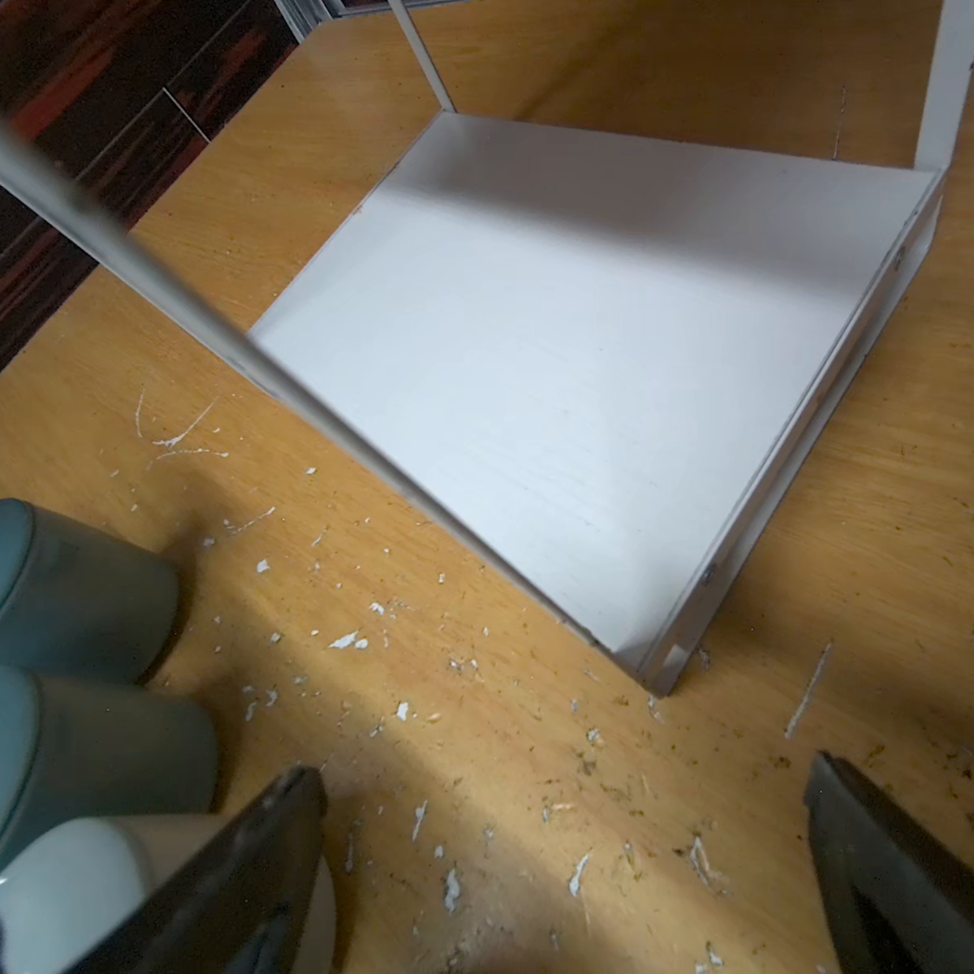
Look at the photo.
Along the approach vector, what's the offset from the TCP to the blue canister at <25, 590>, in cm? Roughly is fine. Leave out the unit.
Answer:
12
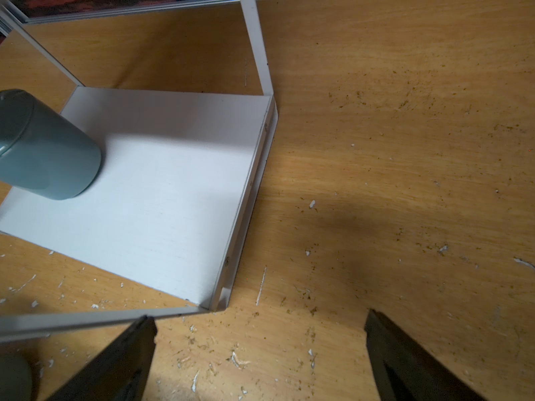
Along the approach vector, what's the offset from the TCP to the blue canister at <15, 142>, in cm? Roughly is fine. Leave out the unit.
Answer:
11
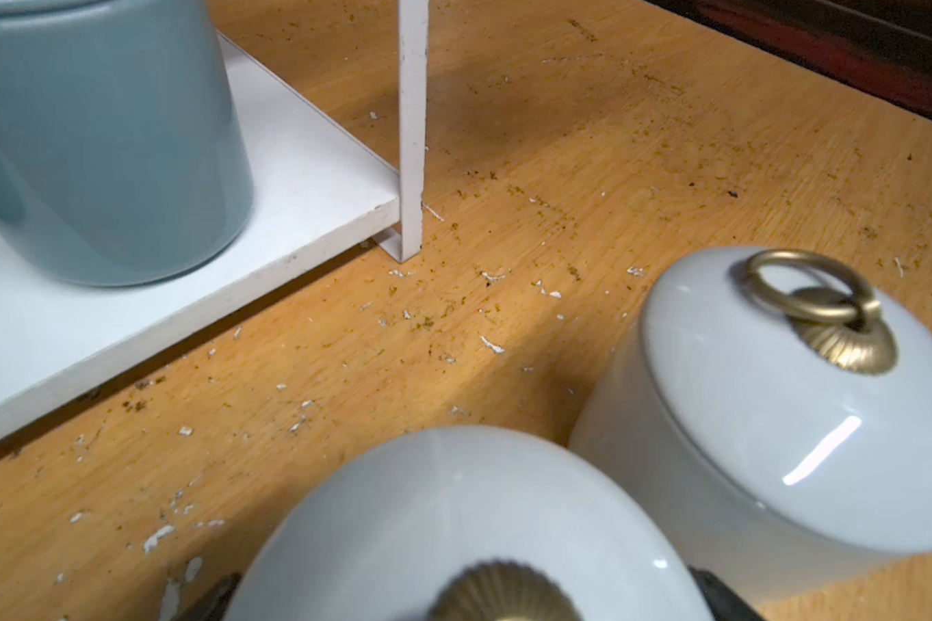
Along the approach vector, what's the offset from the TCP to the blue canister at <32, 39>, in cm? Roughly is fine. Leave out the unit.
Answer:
4
